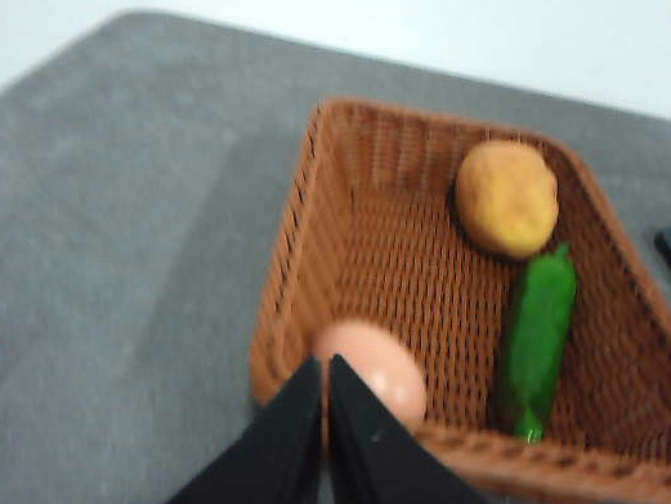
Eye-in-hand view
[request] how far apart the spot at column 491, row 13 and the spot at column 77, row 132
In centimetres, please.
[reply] Roughly 46.3 centimeters in a straight line.
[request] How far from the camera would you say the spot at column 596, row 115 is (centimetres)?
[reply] 67.8 centimeters from the camera.
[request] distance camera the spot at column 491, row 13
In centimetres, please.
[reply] Close to 65.4 centimeters.
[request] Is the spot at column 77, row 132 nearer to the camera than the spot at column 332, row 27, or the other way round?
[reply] The spot at column 77, row 132 is the nearer one.
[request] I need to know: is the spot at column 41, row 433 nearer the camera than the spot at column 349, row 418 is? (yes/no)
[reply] No
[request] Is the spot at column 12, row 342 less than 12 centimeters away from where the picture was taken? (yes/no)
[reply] No
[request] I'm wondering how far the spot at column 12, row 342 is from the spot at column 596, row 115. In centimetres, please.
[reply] ~63.7 centimeters
